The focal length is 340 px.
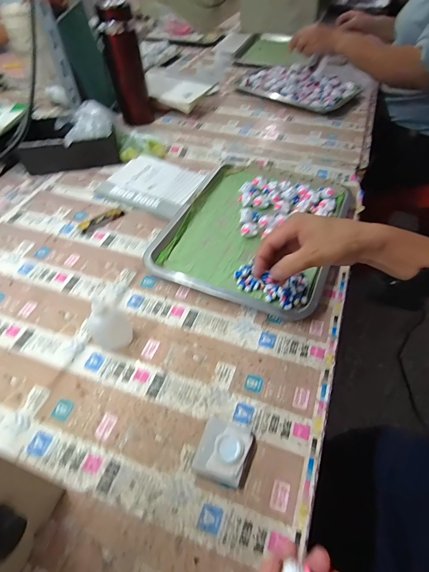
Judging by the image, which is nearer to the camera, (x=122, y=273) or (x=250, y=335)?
(x=250, y=335)

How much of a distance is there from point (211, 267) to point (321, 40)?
59.9 centimetres

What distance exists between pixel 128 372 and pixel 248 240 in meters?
0.263

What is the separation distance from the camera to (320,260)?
0.367 m

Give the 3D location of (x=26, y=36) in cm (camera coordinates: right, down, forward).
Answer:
(-41.2, -54.8, 73.5)

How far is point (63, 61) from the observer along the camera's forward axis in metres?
0.638

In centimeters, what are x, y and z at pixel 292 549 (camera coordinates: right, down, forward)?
(5.6, 18.9, 25.5)

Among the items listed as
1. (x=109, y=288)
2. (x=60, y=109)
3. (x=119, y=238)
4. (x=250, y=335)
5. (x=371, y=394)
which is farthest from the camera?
(x=371, y=394)

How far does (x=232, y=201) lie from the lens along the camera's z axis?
601mm

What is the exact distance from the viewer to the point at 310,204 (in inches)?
22.01

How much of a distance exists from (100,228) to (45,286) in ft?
0.422

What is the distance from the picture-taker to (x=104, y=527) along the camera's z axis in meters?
0.327

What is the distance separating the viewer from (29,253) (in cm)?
56.1

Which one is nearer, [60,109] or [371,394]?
[60,109]

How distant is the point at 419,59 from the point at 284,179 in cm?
39.5

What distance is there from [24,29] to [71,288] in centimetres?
63.1

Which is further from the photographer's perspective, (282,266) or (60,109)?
(60,109)

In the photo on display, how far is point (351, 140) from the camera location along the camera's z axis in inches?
25.18

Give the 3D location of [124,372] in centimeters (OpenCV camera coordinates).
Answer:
(-10.6, 10.1, 41.9)

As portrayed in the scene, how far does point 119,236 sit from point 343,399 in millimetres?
854

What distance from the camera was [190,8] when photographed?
1.150 m

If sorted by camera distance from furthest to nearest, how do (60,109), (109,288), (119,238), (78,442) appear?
(60,109), (119,238), (109,288), (78,442)

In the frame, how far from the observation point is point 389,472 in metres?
0.452
